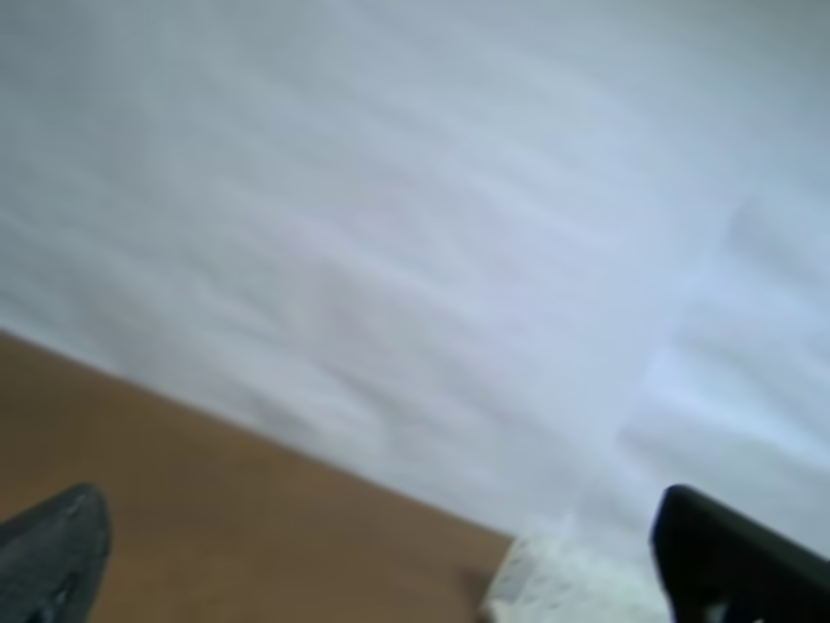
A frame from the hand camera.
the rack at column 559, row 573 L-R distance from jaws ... Right 13 cm
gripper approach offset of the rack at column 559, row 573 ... 25 cm
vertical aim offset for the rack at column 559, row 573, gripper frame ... Down 33 cm
